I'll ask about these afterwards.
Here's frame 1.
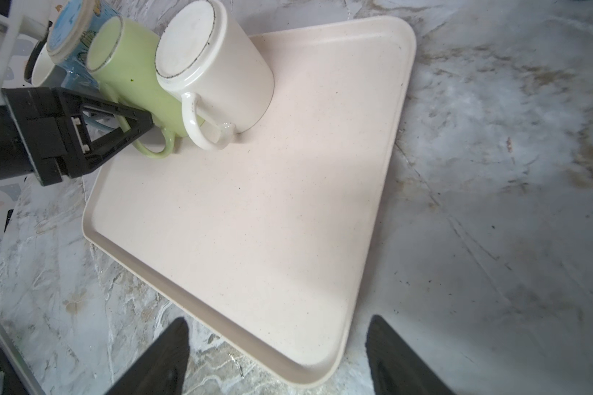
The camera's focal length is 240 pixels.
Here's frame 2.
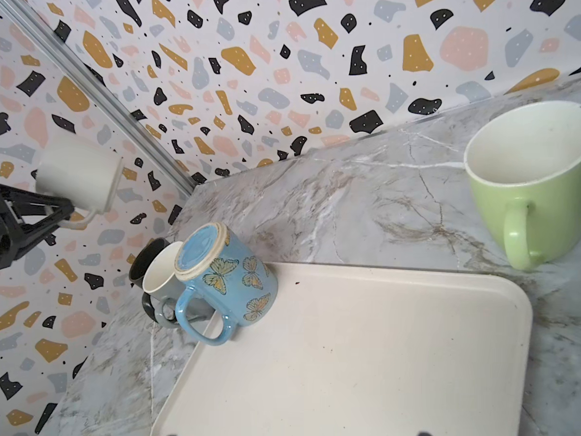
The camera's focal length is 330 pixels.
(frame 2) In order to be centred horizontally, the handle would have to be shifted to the left.
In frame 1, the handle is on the left.
